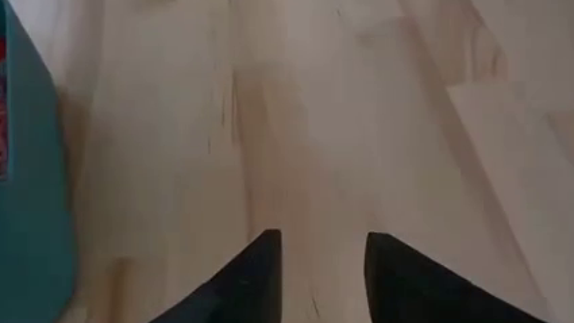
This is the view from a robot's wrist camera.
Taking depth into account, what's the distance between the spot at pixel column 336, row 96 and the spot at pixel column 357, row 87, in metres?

Approx. 0.016m

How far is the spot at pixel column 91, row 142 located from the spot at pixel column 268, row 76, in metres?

Approx. 0.135m

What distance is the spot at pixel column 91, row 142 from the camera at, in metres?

Approx. 0.312m

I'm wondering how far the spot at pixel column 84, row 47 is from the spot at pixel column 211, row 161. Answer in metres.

Approx. 0.183m

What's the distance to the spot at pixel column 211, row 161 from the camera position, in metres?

Approx. 0.286m

